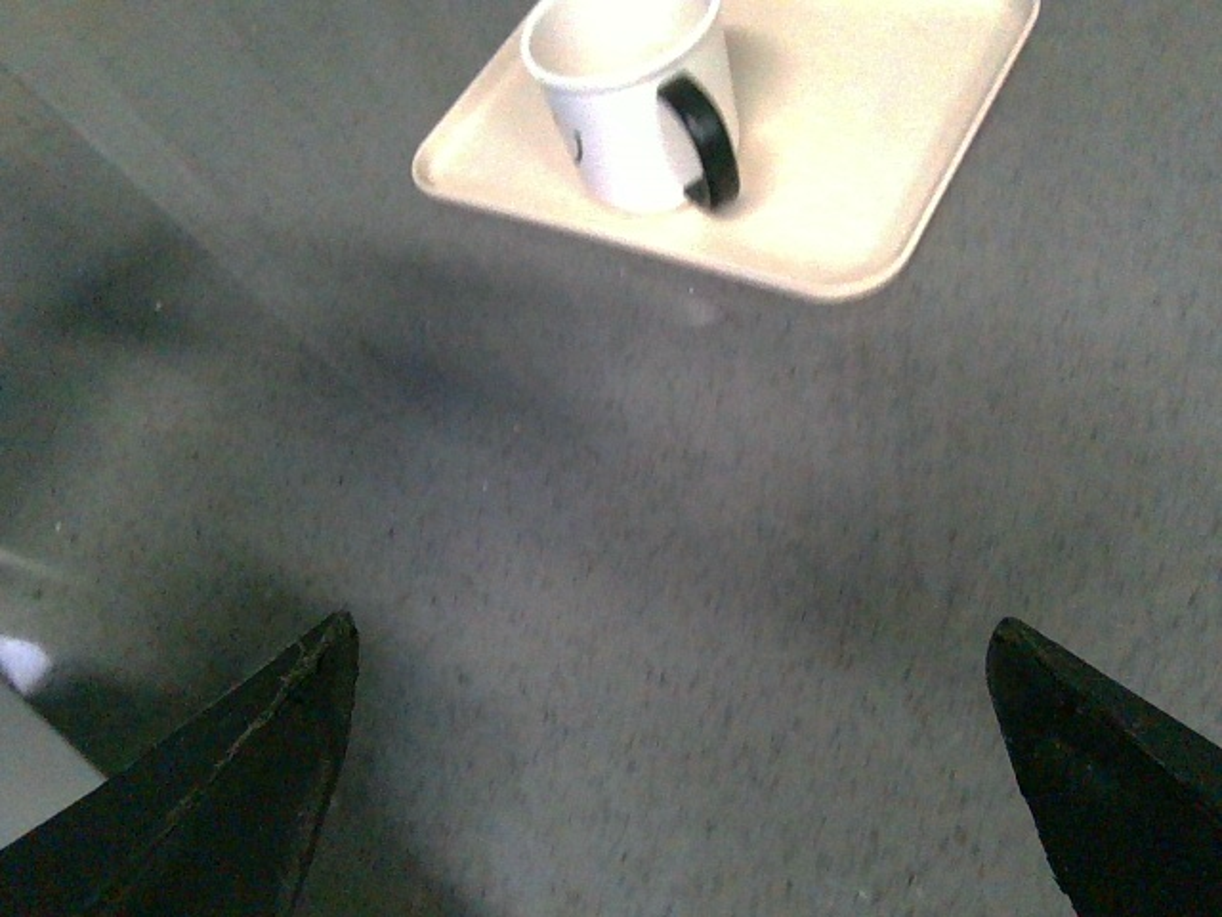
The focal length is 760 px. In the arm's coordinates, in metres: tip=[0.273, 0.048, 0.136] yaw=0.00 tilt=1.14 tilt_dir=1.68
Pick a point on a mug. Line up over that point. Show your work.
Mug: at (669, 85)
Spot straight below the gripper: (763, 852)
Gap right in the image ≈ -0.003 m
Gap up in the image ≈ 0.281 m
Image right, in the arm's axes = (cos(yaw), sin(yaw)) = (cos(0.00), sin(0.00)) = (1.000, 0.000)
Image up, in the arm's axes = (-sin(yaw), cos(yaw)) = (0.000, 1.000)
Move = gap right × image right + gap up × image up = -0.003 × (1.000, 0.000) + 0.281 × (0.000, 1.000) = (-0.003, 0.281) m
Target = tip + move = (0.273, 0.048) + (-0.003, 0.281) = (0.270, 0.329) m
Length of the move = √((-0.003)² + 0.281²) = 0.281 m
Lined up to begin with (within 0.02 m)? 0.281 ≥ 0.02, so no
